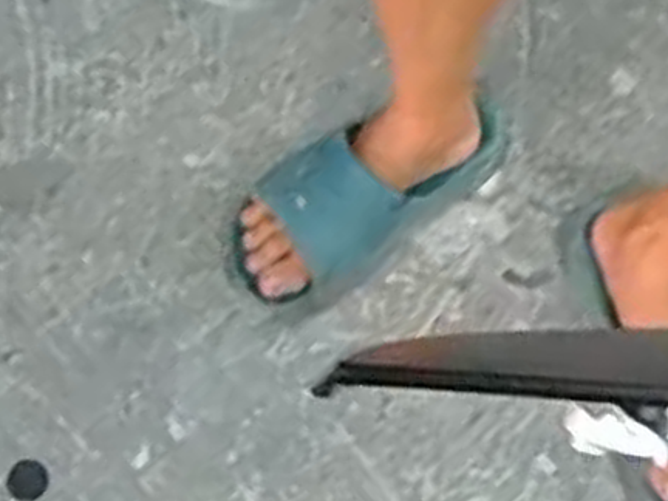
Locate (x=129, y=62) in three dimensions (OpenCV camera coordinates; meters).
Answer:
(-0.180, -0.165, 1.021)

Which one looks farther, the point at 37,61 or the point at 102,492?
the point at 37,61

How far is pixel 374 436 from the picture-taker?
933 mm

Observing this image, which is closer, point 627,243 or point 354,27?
point 627,243

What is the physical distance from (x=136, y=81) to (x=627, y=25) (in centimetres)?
44.1

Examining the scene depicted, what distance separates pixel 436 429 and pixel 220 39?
38.7 cm

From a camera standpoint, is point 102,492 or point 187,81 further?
point 187,81

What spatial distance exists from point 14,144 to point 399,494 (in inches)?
16.87

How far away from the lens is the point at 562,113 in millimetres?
1039

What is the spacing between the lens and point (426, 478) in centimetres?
92.7

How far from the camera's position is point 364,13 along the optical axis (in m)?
1.046

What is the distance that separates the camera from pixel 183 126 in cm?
100.7

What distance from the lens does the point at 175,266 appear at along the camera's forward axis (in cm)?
96.9

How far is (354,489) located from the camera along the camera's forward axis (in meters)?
0.920

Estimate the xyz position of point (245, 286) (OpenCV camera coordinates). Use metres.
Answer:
(-0.071, 0.029, 0.943)

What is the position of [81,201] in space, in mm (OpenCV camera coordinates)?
(-210, -40, 970)

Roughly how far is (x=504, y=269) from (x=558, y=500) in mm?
188

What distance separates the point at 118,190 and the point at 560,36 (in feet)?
1.363

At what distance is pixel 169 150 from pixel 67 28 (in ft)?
0.487

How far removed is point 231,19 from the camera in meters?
1.046

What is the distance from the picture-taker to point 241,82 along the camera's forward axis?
1.025 meters
